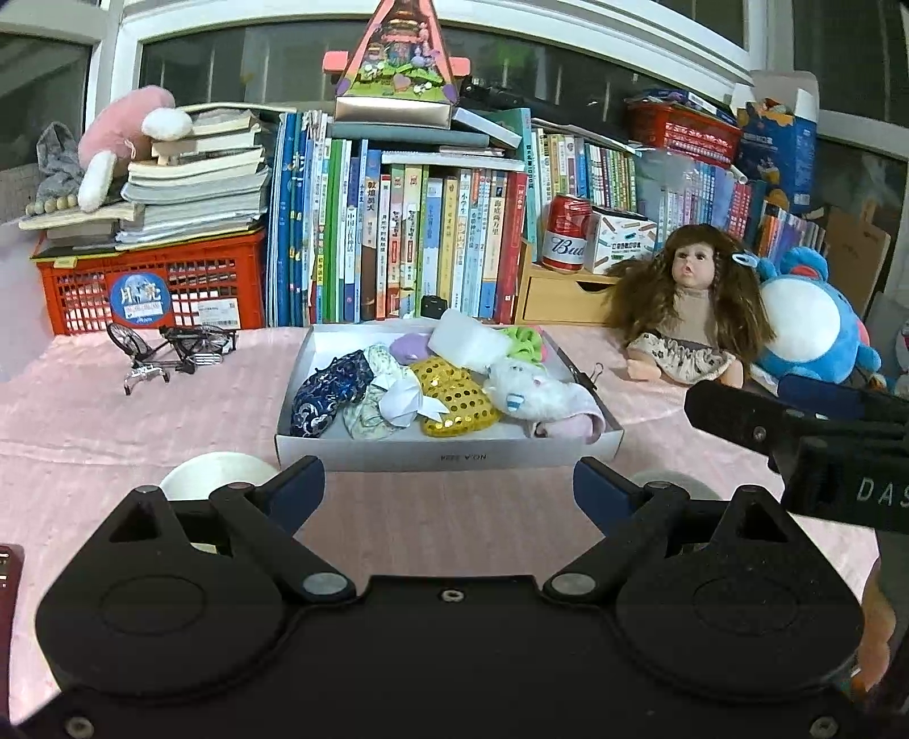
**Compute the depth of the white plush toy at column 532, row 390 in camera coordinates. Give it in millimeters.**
361mm

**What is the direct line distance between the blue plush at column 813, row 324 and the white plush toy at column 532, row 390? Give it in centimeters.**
42.6cm

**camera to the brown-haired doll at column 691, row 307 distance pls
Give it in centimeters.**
52.4cm

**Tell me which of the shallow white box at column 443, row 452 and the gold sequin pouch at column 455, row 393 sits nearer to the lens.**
The shallow white box

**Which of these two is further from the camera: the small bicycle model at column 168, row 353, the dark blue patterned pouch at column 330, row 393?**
The small bicycle model

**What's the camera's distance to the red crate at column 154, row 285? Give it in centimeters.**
47.1cm

